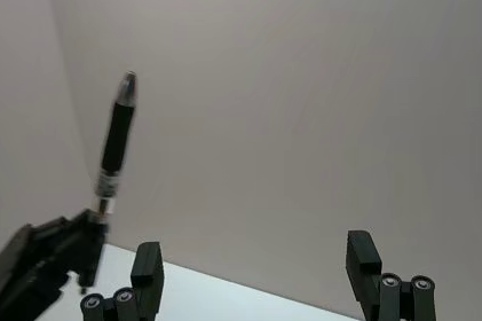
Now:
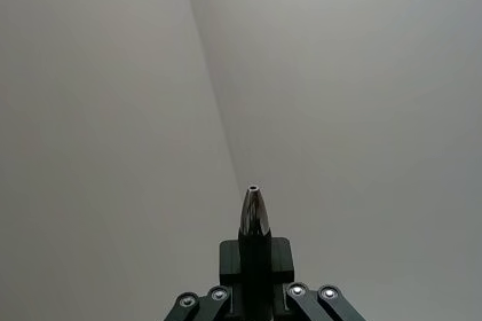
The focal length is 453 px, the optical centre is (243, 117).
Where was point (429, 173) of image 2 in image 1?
[252, 114]
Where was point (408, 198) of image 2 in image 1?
[234, 136]
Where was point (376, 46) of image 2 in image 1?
[217, 3]
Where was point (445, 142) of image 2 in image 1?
[266, 88]
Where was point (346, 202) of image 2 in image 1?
[182, 141]
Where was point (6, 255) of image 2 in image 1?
out of view
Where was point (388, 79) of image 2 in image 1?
[225, 33]
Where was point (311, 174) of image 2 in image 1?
[153, 117]
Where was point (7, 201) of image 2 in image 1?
out of view
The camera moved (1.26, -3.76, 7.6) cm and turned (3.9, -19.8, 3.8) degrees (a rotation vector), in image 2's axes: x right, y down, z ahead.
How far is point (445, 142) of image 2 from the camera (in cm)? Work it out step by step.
Same point in image 1: (266, 88)
Lens distortion: small
Corrected for the turn = (266, 88) rotated by (-3.9, 19.8, -3.8) degrees = (431, 111)
Disparity in y = 111 - 142 = -31 px
Pixels from centre = 111 - 117 = -6 px
Depth = (focal length × move down - pixels from centre × move ahead) / disparity = (453 × (-3.76) - (-6) × 7.6) / (-31) = (-1703.28 - (-45.6)) / (-31) = -1657.68 / (-31) = 53.5 cm
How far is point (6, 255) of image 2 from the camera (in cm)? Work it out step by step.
Same point in image 1: out of view, so can't triangulate
Estimated depth ≈ 73.8 cm
